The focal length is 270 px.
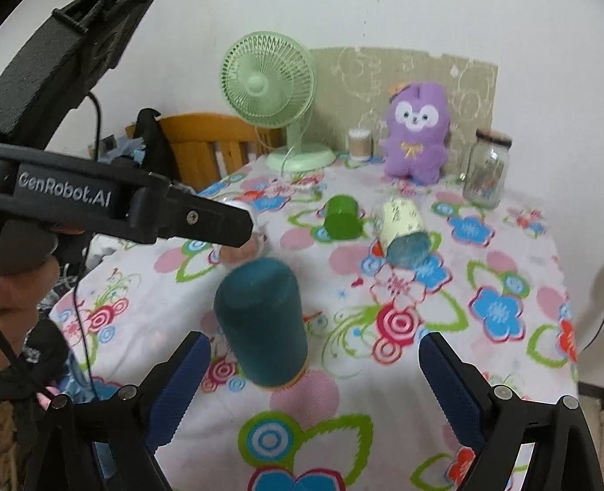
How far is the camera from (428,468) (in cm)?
13.9

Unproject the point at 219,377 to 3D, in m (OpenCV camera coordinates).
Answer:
(-0.079, 0.123, 0.228)

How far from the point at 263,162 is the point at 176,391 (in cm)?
64.6

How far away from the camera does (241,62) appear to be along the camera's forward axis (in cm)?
44.4

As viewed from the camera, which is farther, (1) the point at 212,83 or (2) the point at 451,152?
(1) the point at 212,83

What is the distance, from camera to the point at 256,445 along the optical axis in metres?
0.17

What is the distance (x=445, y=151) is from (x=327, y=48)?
0.37 meters

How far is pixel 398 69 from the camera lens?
19.20 inches

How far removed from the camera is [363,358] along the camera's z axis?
9.16 inches

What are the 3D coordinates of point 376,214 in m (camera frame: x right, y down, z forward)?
(0.096, -0.041, 0.344)

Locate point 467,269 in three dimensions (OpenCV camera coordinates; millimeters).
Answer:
(215, 29, 308)

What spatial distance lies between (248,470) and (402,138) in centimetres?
56.8

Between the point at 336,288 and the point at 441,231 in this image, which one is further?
the point at 441,231

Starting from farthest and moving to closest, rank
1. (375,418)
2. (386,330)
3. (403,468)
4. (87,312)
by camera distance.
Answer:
1. (87,312)
2. (386,330)
3. (375,418)
4. (403,468)

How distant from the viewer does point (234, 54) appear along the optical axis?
0.44m

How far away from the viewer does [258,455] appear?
0.17m

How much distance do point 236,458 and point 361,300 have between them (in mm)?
204

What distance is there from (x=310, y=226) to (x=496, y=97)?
1.592 ft

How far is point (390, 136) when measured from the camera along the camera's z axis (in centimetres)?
52.2

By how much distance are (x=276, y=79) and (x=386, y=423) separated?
1.774ft

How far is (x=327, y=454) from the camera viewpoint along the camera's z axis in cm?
16.4

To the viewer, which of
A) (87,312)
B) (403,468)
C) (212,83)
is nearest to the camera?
(403,468)

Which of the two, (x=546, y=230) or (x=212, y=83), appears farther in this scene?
(x=212, y=83)
